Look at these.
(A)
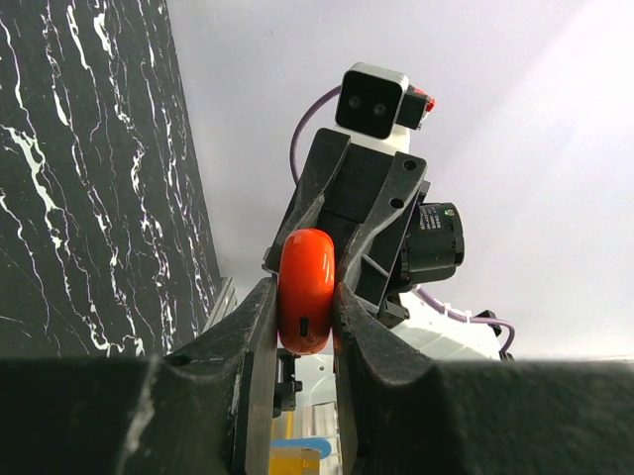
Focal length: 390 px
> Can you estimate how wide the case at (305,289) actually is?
1.9 cm
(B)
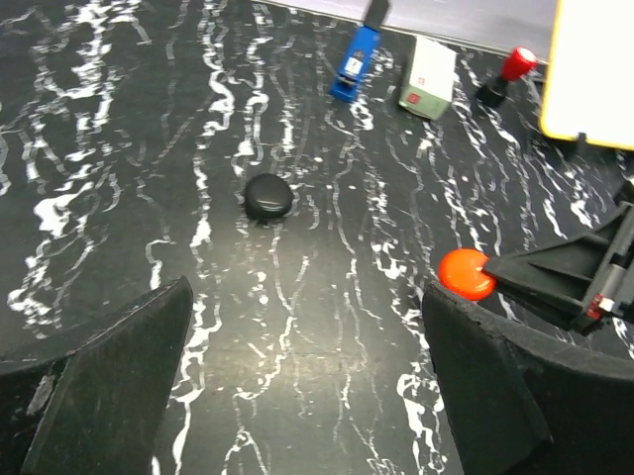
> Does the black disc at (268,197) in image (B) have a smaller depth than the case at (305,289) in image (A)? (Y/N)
N
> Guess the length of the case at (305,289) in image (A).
4.6 cm
